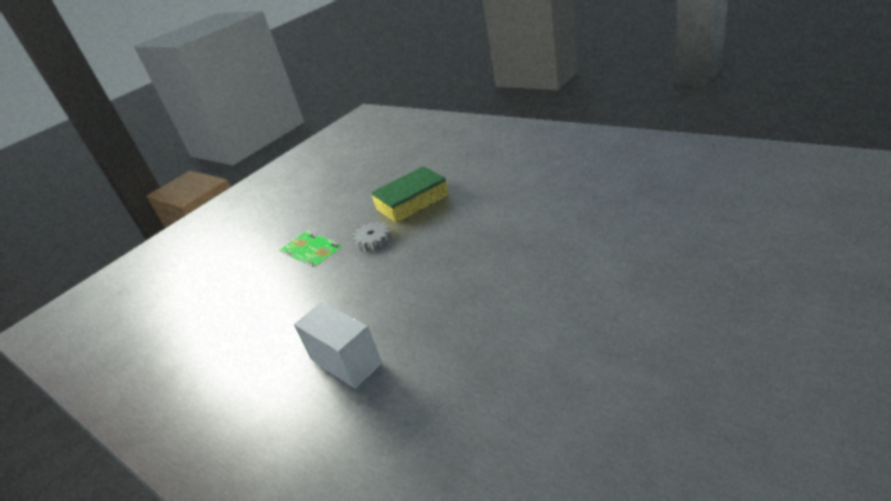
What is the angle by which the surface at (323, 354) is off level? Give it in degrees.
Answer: 90
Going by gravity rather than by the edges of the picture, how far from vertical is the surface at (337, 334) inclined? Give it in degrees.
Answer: 90
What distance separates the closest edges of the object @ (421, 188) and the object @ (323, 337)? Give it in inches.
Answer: 9
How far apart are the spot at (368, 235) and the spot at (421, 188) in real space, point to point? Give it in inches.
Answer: 4
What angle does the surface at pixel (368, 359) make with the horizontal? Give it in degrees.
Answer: 90
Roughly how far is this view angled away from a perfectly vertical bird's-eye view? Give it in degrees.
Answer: 55
